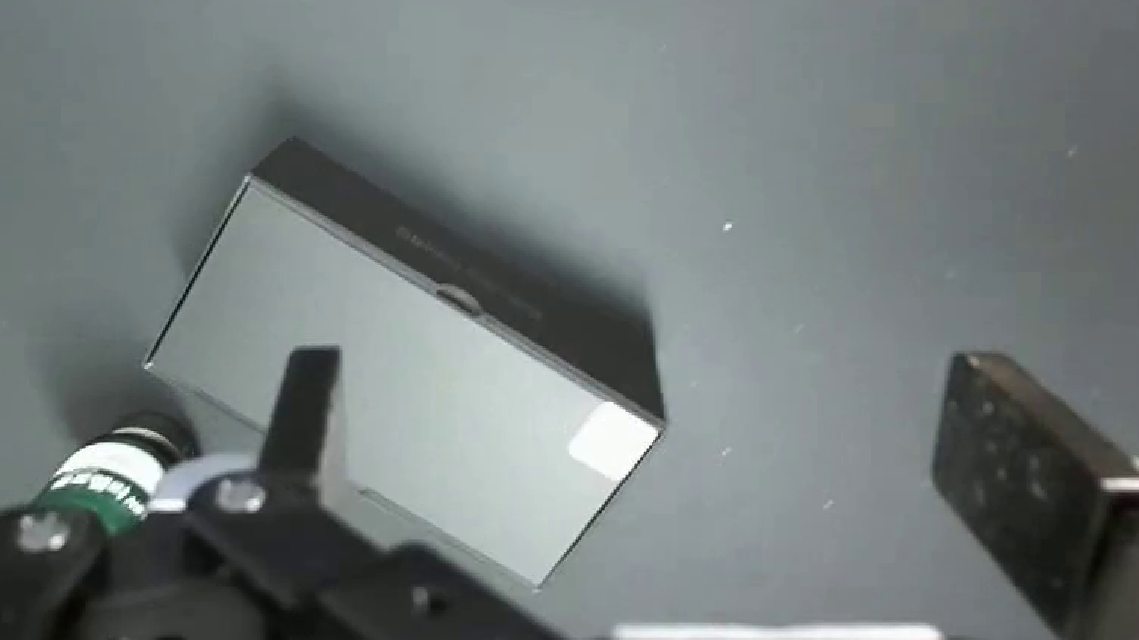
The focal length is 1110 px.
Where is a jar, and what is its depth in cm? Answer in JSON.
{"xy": [99, 480], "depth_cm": 49.9}
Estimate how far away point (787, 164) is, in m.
0.493
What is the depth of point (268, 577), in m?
0.102
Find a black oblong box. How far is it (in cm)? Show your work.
Location: (392, 351)
Opposite edges: (211, 237), (628, 477)
Size in pixels = √((628 - 211)² + (477 - 237)²) = 481 px
Actual size ≈ 19.9 cm
Depth = focal length × actual size / size in pixels = 1110 × 19.9 / 481 = 45.9 cm
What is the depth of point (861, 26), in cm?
47.1
